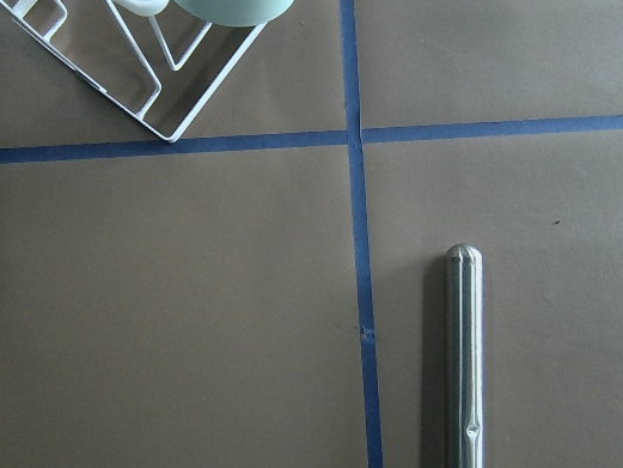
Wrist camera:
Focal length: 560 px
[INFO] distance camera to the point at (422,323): 380 mm.
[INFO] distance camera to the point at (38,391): 355 mm.
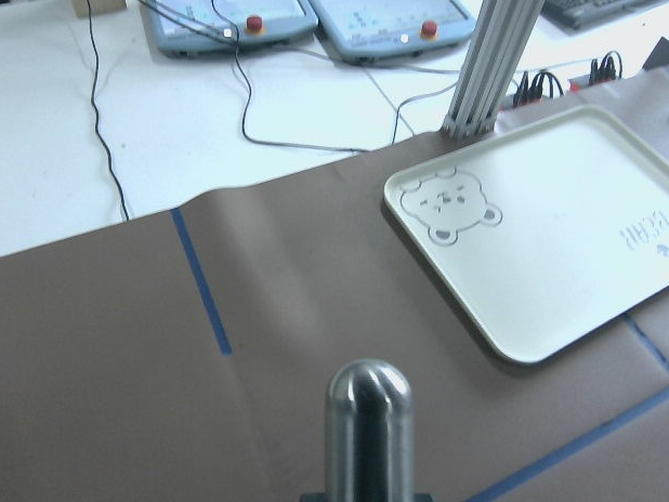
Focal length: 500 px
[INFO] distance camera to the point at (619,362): 496 mm.
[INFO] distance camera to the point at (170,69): 850 mm.
